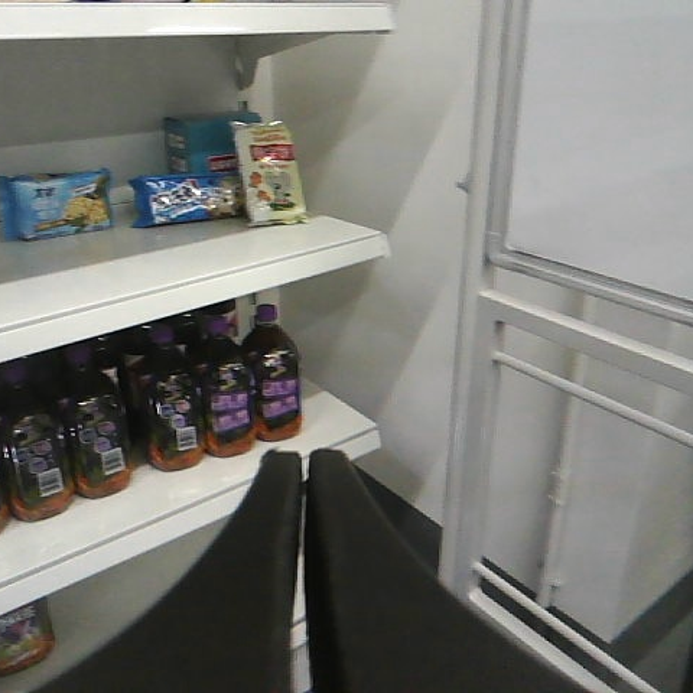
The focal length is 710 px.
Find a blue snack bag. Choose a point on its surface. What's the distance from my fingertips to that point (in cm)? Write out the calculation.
Where the fingertips would meet: at (305, 502), depth ≈ 12.0 cm
Blue snack bag: at (44, 205), depth ≈ 99.1 cm
Ahead = object depth − fingertip depth = 99.1 − 12.0 = 87.1 cm
Right of the fingertips ≈ -36.0 cm
Down from the fingertips ≈ -19.5 cm
Total distance = √(ahead² + right² + down²) = √(87.1² + (-36.0)² + (-19.5)²) = 96.2 cm
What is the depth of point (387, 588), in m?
0.077
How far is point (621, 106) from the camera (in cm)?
54.0
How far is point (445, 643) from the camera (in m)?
0.066
